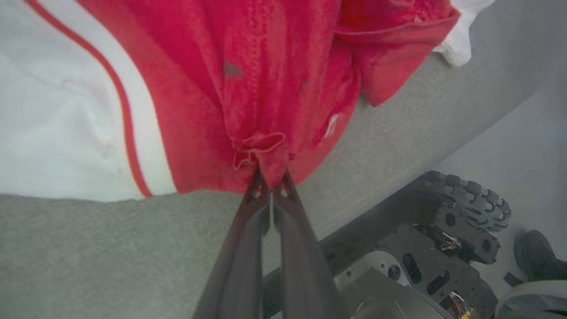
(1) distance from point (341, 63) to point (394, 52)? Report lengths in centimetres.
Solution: The segment joining point (341, 63) and point (394, 52) has a length of 3.1 cm.
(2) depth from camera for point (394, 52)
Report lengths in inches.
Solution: Point (394, 52) appears at a camera distance of 5.0 in.
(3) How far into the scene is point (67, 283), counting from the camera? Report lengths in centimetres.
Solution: Seen from the camera, point (67, 283) lies at a depth of 11.0 cm.
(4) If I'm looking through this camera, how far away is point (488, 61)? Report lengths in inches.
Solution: The estimated depth of point (488, 61) from the camera is 7.3 in.
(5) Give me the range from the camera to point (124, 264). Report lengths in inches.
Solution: From where the picture was taken, point (124, 264) is about 4.6 in away.
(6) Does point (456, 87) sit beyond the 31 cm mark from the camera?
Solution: No.
